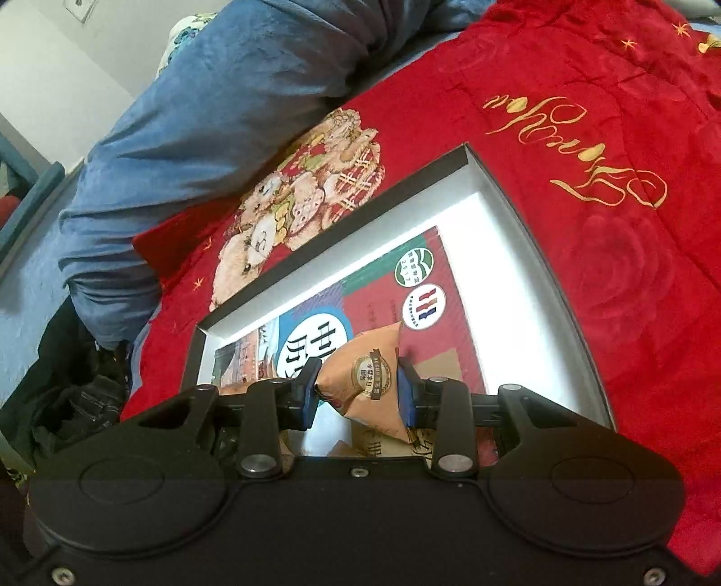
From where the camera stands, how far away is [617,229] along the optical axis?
0.14 m

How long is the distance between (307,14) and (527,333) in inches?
19.55

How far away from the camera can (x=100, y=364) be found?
0.59m

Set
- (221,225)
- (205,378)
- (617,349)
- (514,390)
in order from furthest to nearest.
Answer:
(221,225) → (205,378) → (617,349) → (514,390)

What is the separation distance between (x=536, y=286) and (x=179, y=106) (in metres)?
0.54

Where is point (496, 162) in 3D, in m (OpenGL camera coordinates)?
(0.104, 0.092, -0.228)

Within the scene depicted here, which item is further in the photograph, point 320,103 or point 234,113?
point 320,103

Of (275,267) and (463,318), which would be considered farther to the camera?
(275,267)

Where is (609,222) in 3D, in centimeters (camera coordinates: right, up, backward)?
(14.0, 3.4, -14.6)

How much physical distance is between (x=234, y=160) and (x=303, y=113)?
0.14 metres

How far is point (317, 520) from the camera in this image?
42 millimetres

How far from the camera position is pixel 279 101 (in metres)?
0.45

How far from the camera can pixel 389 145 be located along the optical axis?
1.138 feet

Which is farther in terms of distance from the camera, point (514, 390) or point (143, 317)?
point (143, 317)

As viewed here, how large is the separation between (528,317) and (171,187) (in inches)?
22.11

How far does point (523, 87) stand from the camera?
246 millimetres

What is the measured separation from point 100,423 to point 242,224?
18.49 inches

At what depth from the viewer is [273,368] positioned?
0.27 metres

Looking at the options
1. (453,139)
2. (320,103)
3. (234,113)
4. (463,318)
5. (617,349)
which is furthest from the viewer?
(320,103)

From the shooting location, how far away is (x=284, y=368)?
25.6cm

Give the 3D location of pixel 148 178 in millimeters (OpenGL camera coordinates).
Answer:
(-363, 183, -482)

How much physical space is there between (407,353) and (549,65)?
306mm

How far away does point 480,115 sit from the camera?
10.64 inches
